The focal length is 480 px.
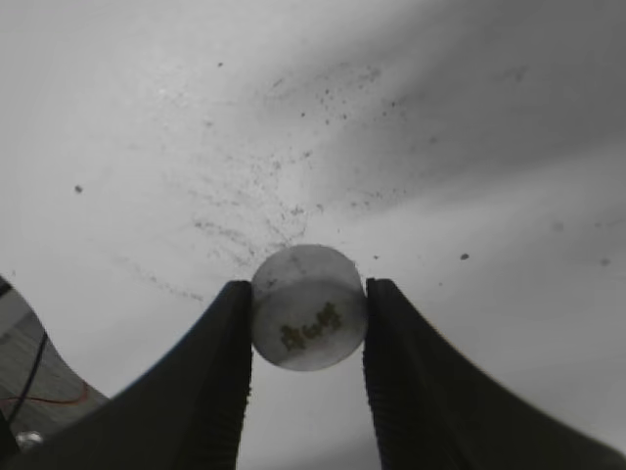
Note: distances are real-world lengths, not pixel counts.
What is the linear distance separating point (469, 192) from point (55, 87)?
13.6cm

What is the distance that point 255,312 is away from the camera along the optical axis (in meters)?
0.11

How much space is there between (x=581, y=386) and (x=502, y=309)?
0.05 meters

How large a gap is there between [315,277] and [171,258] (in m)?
0.09

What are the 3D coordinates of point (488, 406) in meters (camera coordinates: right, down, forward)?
(0.025, 0.027, 0.069)

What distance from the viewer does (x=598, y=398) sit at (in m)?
0.19

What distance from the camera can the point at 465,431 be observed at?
0.06 metres

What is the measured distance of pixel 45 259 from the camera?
19.8 centimetres

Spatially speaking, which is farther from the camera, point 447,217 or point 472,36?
point 447,217

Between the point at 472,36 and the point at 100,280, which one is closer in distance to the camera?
the point at 472,36

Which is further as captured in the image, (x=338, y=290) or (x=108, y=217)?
(x=108, y=217)

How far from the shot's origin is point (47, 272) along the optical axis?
0.20 meters

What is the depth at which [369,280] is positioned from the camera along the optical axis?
114 mm

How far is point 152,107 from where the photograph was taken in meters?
0.15

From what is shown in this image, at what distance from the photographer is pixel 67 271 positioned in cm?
20.0

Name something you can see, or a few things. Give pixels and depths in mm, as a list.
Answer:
- small round white-grey plastic cap (310, 319): 114 mm

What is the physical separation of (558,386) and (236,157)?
15.0 centimetres

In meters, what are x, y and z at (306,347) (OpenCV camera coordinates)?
(-0.002, 0.032, 0.117)
